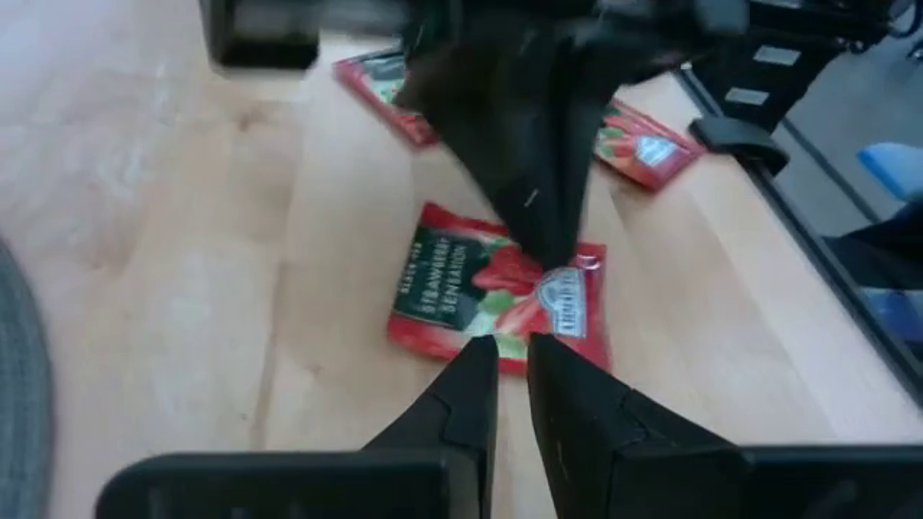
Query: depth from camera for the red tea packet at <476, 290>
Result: 16.6cm
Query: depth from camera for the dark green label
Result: 16.2cm
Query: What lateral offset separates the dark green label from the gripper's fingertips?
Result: left: 1.9cm
